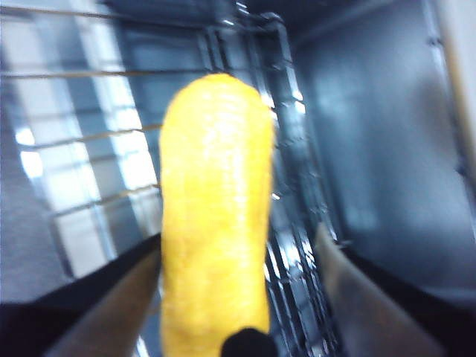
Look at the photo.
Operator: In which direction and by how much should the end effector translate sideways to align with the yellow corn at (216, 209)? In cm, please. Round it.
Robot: 1 cm to the left
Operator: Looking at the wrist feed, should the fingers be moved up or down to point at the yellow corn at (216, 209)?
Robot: up
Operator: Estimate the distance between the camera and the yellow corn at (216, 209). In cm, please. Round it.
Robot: 11 cm
